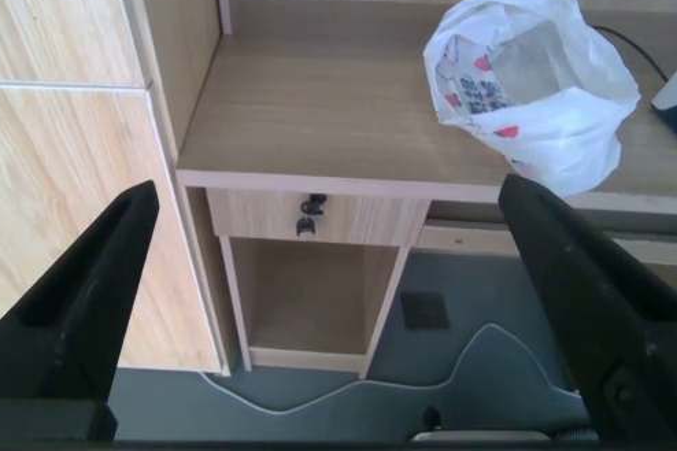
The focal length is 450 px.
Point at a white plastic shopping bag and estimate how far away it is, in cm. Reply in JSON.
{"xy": [533, 85], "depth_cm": 62.5}
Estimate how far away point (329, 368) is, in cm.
99.6
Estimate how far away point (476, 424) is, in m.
0.940
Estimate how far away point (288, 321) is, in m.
0.973
